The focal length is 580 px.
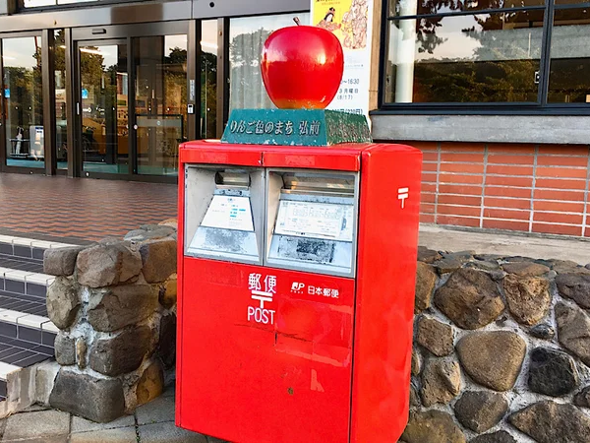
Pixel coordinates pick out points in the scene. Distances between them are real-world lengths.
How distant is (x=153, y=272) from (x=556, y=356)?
2055mm

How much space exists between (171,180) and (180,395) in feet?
26.2

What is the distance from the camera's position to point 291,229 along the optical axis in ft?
7.11

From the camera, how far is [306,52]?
2.20 m

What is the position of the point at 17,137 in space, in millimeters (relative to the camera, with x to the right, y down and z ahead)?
(-5714, -1729, 11763)

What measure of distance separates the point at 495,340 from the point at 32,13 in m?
10.9

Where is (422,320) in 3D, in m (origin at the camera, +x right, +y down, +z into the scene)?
(0.63, 0.49, 2.87)

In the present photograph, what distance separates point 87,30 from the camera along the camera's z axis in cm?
1024

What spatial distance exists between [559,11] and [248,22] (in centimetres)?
548

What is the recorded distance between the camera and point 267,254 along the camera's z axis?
2.18 metres

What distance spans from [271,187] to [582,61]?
12.4 ft

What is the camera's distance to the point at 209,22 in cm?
928

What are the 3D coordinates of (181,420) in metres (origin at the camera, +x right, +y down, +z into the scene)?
(-0.49, 0.86, 2.48)

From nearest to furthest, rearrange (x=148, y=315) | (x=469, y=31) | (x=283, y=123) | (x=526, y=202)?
1. (x=283, y=123)
2. (x=148, y=315)
3. (x=526, y=202)
4. (x=469, y=31)

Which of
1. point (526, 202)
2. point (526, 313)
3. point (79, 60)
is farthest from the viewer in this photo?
point (79, 60)

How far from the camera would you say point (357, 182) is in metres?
2.01

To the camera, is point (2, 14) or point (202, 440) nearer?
point (202, 440)

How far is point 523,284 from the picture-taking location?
2641 mm

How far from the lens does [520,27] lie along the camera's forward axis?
15.5 feet

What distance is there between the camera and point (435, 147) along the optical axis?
4617mm

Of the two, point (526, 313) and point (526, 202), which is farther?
point (526, 202)

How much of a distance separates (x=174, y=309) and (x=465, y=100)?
303 cm

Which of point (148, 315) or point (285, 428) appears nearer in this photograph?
point (285, 428)
